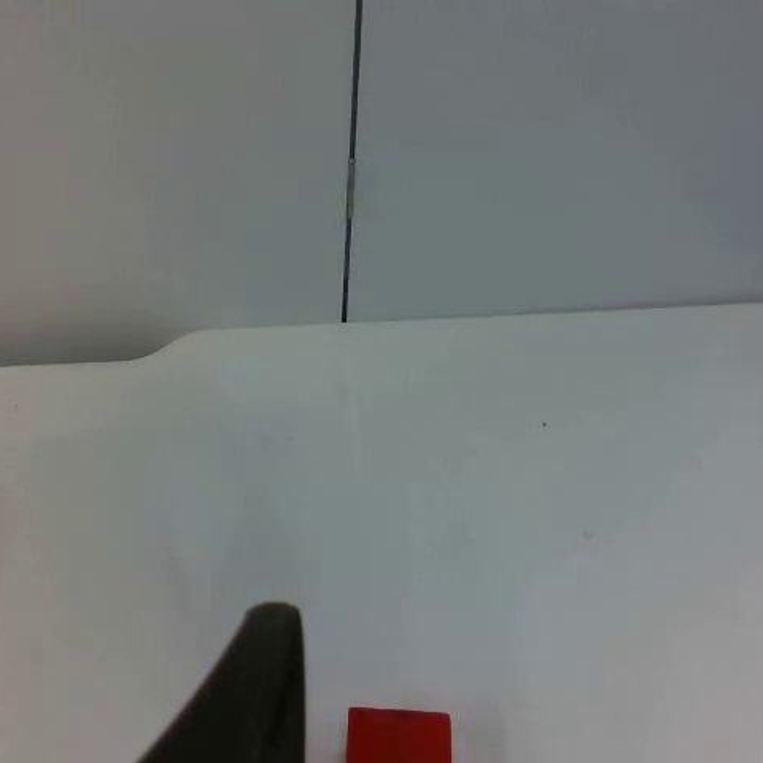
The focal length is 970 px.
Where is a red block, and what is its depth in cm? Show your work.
Pixel: (399, 738)
Edges: (347, 735), (452, 735)
Size in the image = 452 - 347 = 105 px
True size: about 4.9 cm
Distance from the camera = focal length * true size / size in the image = 970 * 4.9 / 105 = 45.3 cm
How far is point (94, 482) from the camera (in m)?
0.608
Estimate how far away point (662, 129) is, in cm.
60.9
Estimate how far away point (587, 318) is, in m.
0.735
